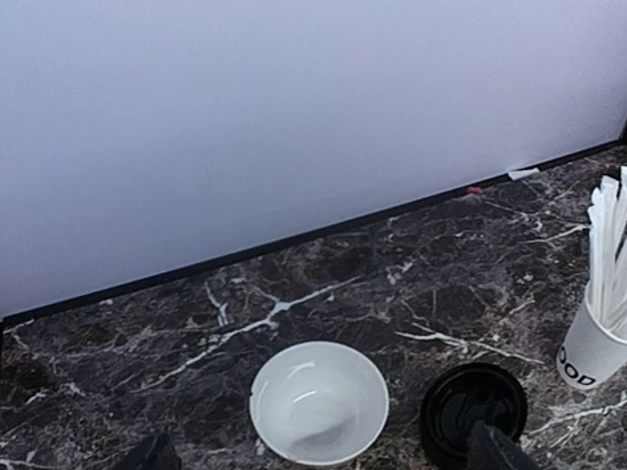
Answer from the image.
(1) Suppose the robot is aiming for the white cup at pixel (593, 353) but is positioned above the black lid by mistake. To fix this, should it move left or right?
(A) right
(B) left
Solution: A
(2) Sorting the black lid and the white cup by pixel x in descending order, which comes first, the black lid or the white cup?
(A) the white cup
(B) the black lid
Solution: A
